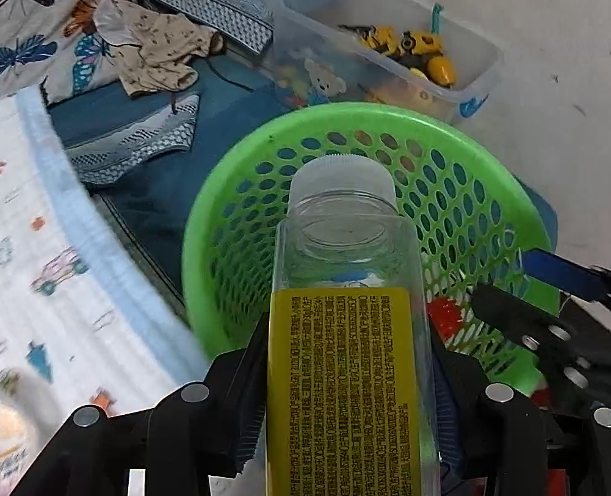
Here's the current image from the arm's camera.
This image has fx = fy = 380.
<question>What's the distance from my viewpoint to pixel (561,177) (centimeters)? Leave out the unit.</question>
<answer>72.9</answer>
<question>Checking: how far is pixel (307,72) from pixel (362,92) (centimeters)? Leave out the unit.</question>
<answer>13.4</answer>
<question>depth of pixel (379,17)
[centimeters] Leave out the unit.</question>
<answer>76.7</answer>
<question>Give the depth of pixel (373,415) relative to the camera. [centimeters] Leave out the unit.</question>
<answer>8.1</answer>
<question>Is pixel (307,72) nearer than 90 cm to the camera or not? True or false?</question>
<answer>True.</answer>
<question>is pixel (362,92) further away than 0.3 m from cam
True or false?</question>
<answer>True.</answer>
